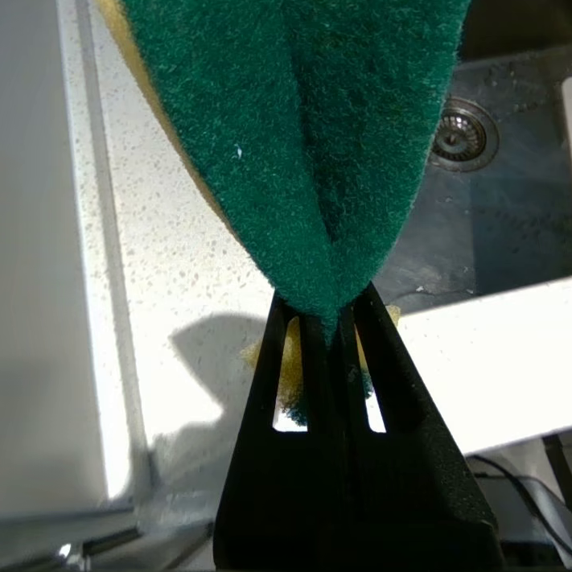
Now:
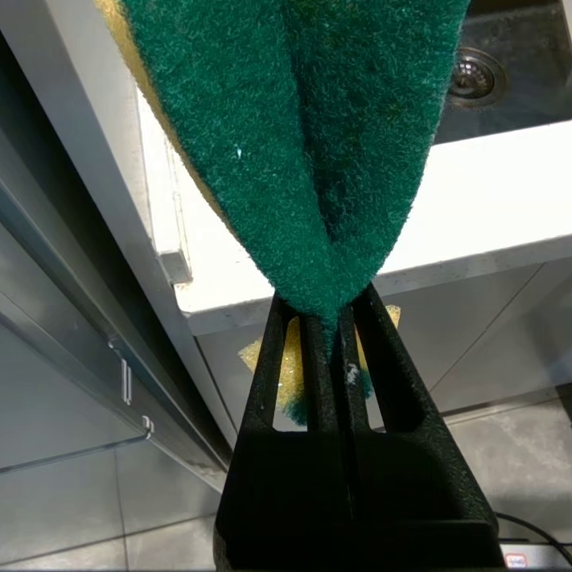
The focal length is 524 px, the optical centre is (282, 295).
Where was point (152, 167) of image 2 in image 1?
[101, 403]
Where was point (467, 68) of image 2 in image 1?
[457, 122]
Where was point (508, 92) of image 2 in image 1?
[500, 153]
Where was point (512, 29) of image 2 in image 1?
[507, 75]
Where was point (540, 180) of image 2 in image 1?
[531, 358]
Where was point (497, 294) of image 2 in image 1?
hidden
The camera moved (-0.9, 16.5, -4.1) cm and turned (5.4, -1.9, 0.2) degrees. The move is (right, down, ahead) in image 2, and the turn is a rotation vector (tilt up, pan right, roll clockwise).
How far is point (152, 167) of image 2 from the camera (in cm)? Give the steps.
In image 1: (101, 403)
Lens distortion: small
Without the rotation = (101, 403) rotated by (-5.4, 1.9, -0.2) degrees = (117, 455)
Parallax in y = 455 - 167 = 288 px
Pixels from centre = 455 - 295 = 160 px
Depth = (focal length * move down - pixels from centre * move ahead) / parallax = (524 * 16.5 - 160 * (-4.1)) / 288 = (8646 - (-656)) / 288 = 9302 / 288 = 32.3 cm
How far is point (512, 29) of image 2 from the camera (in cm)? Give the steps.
In image 1: (507, 75)
Lens distortion: small
Without the rotation = (507, 75) rotated by (-5.4, 1.9, -0.2) degrees = (519, 128)
Parallax in y = 128 - 29 = 99 px
Pixels from centre = 128 - 295 = -167 px
Depth = (focal length * move down - pixels from centre * move ahead) / parallax = (524 * 16.5 - (-167) * (-4.1)) / 99 = (8646 - 684.7) / 99 = 7961.3 / 99 = 80.4 cm
